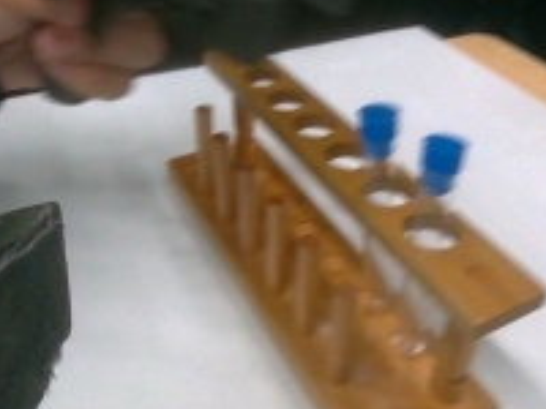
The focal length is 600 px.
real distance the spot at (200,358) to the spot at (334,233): 10.6 cm
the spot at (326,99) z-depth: 50.0 cm
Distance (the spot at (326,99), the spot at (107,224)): 22.2 cm
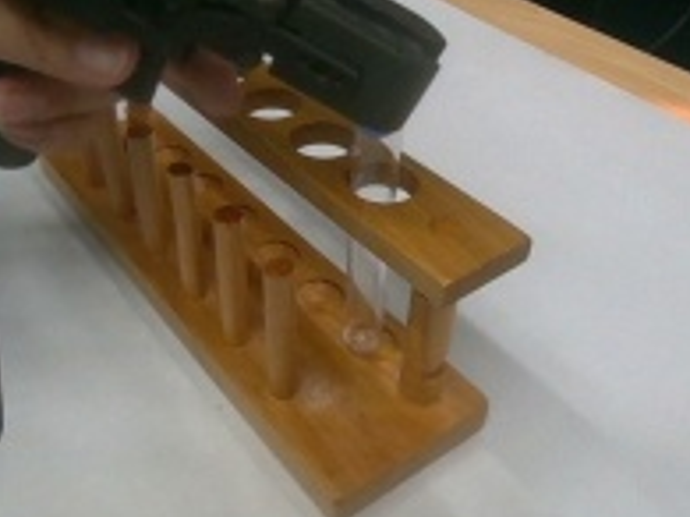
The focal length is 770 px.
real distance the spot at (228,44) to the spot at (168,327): 14.7 cm
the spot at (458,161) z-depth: 41.0 cm
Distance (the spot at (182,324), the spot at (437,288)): 11.8 cm
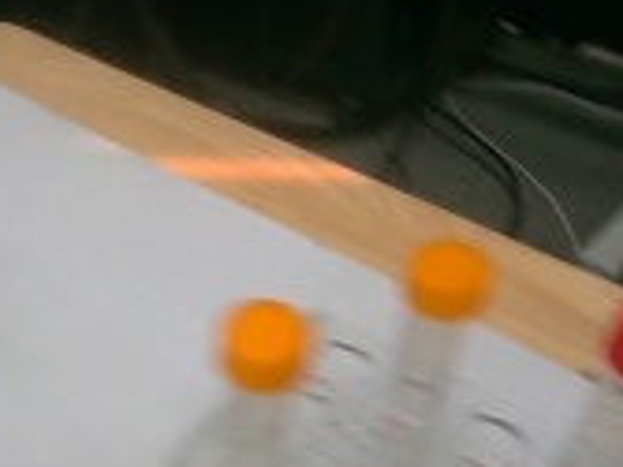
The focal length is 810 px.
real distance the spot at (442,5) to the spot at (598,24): 67.5 cm
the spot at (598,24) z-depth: 212.8 cm
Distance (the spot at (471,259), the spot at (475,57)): 188.3 cm
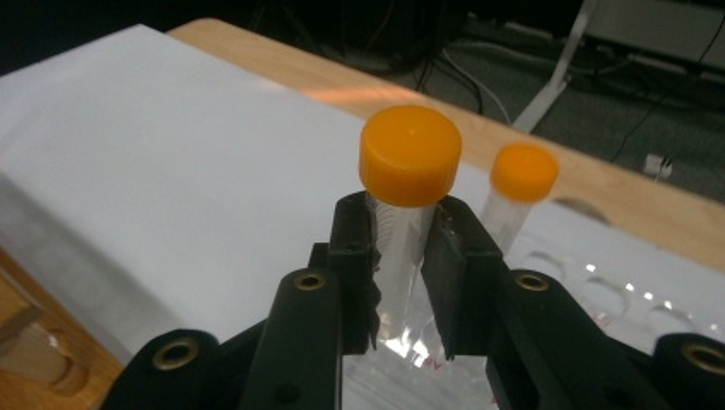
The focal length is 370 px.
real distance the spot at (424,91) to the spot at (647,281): 140.4 cm
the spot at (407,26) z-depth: 142.7 cm
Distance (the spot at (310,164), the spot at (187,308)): 14.0 cm
